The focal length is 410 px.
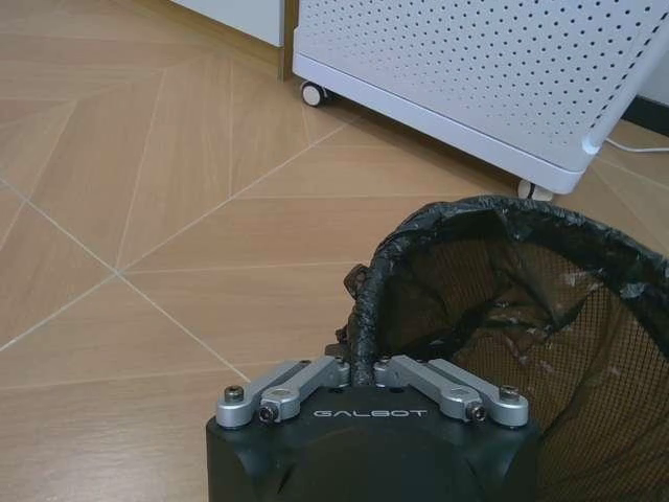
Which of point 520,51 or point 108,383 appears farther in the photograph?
point 520,51

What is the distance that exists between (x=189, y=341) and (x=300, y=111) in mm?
558

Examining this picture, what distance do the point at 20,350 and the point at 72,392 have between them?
84 mm

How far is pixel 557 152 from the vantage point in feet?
2.034

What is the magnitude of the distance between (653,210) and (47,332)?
969 mm

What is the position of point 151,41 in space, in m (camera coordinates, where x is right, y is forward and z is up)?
(-0.448, 0.988, 0.524)

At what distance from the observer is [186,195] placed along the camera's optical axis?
643mm

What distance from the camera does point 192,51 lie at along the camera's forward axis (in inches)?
38.45

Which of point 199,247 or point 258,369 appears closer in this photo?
point 258,369

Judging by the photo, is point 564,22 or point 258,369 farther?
point 564,22

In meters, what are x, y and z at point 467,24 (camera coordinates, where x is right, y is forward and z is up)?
(0.189, 0.587, 0.335)

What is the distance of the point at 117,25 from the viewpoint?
1023mm

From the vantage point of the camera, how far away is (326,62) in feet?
2.527

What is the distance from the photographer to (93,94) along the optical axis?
805 millimetres

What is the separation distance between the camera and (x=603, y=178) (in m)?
0.806

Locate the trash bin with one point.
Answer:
(544,323)

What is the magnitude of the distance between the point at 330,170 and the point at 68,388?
1.635 ft

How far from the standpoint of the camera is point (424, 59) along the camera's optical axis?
2.149ft
